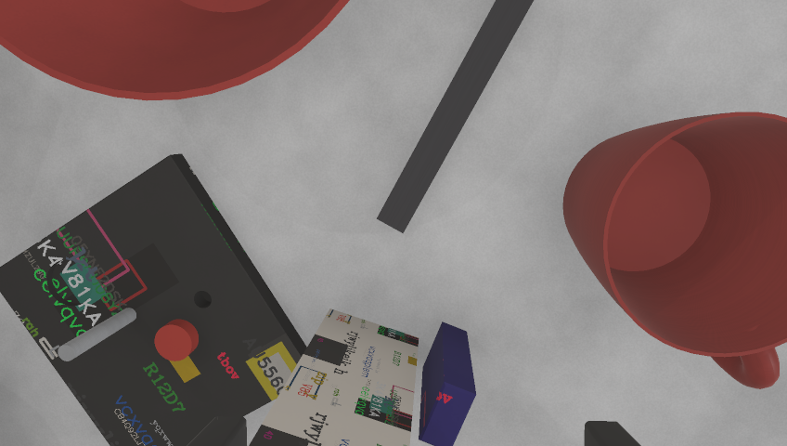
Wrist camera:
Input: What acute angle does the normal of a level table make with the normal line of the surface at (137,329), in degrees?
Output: 0°
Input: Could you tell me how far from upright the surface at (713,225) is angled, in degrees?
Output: 7°
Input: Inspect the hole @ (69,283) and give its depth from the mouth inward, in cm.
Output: 0.3 cm
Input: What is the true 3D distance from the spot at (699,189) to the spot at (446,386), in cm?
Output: 13.4 cm
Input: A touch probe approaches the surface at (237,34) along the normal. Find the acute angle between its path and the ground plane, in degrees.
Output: 32°
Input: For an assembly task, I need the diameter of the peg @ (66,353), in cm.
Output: 0.7 cm
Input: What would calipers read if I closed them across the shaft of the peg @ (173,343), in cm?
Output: 1.7 cm
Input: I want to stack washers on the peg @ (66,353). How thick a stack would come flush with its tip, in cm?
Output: 4.2 cm
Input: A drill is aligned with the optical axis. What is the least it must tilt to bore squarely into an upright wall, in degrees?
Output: 79°
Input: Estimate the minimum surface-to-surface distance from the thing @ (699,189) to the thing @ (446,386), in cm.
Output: 5.6 cm
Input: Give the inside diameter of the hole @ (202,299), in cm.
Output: 0.8 cm
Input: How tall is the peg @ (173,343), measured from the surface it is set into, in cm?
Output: 0.7 cm
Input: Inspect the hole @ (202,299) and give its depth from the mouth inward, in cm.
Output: 0.9 cm
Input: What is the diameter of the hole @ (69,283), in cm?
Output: 2.2 cm
